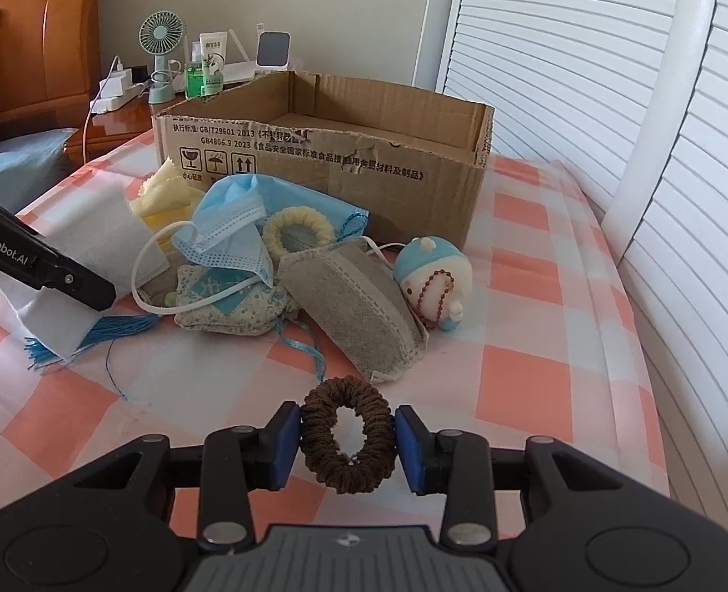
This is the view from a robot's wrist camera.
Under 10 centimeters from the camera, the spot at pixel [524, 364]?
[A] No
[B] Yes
[A]
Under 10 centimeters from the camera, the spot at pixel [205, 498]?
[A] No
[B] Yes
[B]
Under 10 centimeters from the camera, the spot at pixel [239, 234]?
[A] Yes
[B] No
[B]
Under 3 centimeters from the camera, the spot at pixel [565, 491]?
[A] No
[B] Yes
[A]
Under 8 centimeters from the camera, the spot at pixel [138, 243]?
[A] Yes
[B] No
[B]
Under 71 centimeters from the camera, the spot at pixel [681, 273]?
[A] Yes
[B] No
[A]
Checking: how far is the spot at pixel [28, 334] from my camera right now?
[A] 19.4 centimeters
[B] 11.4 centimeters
[A]
